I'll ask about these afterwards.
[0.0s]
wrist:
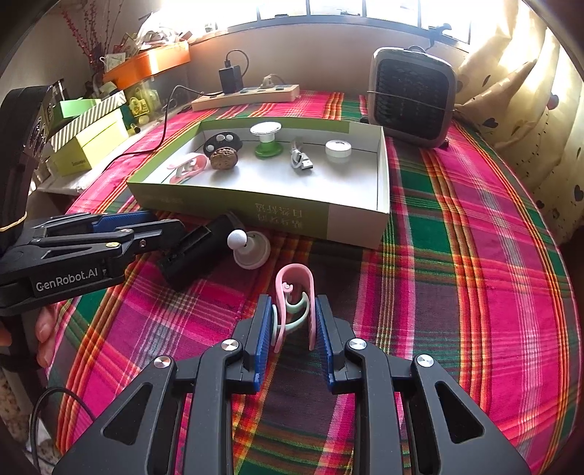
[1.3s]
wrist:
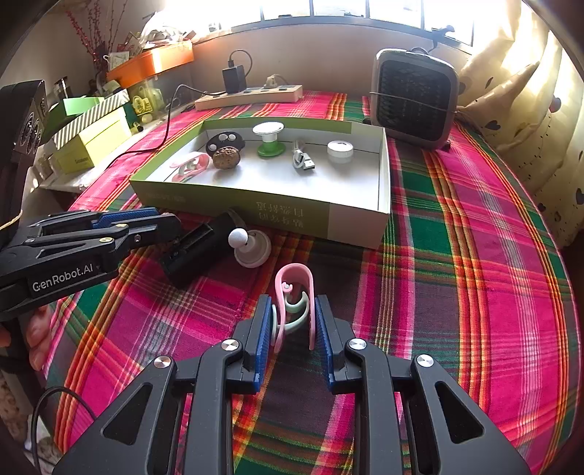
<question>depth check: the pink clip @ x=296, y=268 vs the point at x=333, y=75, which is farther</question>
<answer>Probably the point at x=333, y=75.</answer>
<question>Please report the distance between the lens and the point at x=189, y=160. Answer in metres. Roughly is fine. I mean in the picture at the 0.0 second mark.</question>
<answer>Approximately 0.21 m.</answer>
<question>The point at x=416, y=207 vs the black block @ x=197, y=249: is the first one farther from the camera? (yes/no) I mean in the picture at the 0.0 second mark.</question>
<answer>yes</answer>
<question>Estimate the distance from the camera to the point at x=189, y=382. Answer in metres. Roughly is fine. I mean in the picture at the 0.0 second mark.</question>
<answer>It's roughly 0.06 m from the lens.</answer>
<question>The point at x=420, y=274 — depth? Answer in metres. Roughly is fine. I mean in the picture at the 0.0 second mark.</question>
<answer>Around 0.14 m.</answer>
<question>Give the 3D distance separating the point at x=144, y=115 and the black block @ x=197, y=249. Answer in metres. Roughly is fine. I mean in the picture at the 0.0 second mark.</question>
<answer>Around 0.62 m.</answer>
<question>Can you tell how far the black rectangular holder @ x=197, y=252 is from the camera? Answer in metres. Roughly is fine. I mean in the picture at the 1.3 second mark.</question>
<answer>It's roughly 0.14 m from the lens.</answer>
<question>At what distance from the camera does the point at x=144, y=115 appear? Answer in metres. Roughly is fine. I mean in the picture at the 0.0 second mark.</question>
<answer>Approximately 0.47 m.</answer>
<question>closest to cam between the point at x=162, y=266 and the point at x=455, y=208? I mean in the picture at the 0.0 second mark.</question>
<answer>Looks like the point at x=162, y=266.</answer>
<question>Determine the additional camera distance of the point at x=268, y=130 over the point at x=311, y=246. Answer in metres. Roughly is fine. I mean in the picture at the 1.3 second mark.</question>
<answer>About 0.06 m.</answer>
